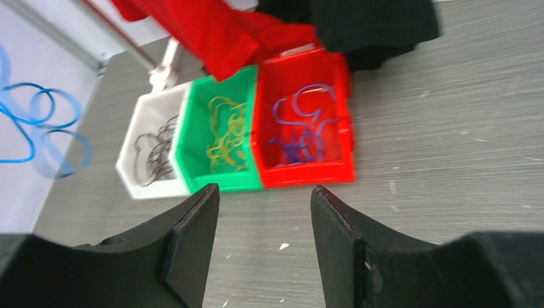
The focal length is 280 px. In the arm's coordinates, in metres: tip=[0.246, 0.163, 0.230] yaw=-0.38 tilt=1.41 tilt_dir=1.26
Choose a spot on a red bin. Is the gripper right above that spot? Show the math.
Red bin: pixel (301, 138)
Going straight down, the gripper lands at: (345, 257)
Offset right in the image ≈ -0.038 m
Offset up in the image ≈ 0.171 m
Image right, in the arm's axes = (cos(yaw), sin(yaw)) = (cos(-0.38), sin(-0.38)) = (0.929, -0.371)
Image up, in the arm's axes = (-sin(yaw), cos(yaw)) = (0.371, 0.929)
Move = offset right * image right + offset up * image up = -0.038 * (0.929, -0.371) + 0.171 * (0.371, 0.929) = (0.028, 0.173) m
Goal = tip + move = (0.246, 0.163) + (0.028, 0.173) = (0.274, 0.336) m
Length of the move = sqrt(0.028^2 + 0.173^2) = 0.175 m
Lined up (within 0.02 m)? 0.175 >= 0.02, so no
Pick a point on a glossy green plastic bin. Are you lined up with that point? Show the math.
Glossy green plastic bin: pixel (235, 88)
Going straight down, the gripper lands at: (345, 257)
Offset right in the image ≈ -0.127 m
Offset up in the image ≈ 0.262 m
Image right, in the arm's axes = (cos(yaw), sin(yaw)) = (cos(-0.38), sin(-0.38)) = (0.929, -0.371)
Image up, in the arm's axes = (-sin(yaw), cos(yaw)) = (0.371, 0.929)
Move = offset right * image right + offset up * image up = -0.127 * (0.929, -0.371) + 0.262 * (0.371, 0.929) = (-0.021, 0.291) m
Goal = tip + move = (0.246, 0.163) + (-0.021, 0.291) = (0.225, 0.454) m
Length of the move = sqrt((-0.021)^2 + 0.291^2) = 0.292 m
Lined up (within 0.02 m)? 0.292 >= 0.02, so no
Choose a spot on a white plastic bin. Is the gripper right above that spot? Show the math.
White plastic bin: pixel (161, 105)
Going straight down, the gripper lands at: (345, 257)
Offset right in the image ≈ -0.283 m
Offset up in the image ≈ 0.280 m
Image right, in the arm's axes = (cos(yaw), sin(yaw)) = (cos(-0.38), sin(-0.38)) = (0.929, -0.371)
Image up, in the arm's axes = (-sin(yaw), cos(yaw)) = (0.371, 0.929)
Move = offset right * image right + offset up * image up = -0.283 * (0.929, -0.371) + 0.280 * (0.371, 0.929) = (-0.159, 0.365) m
Goal = tip + move = (0.246, 0.163) + (-0.159, 0.365) = (0.087, 0.528) m
Length of the move = sqrt((-0.159)^2 + 0.365^2) = 0.398 m
Lined up (within 0.02 m)? 0.398 >= 0.02, so no
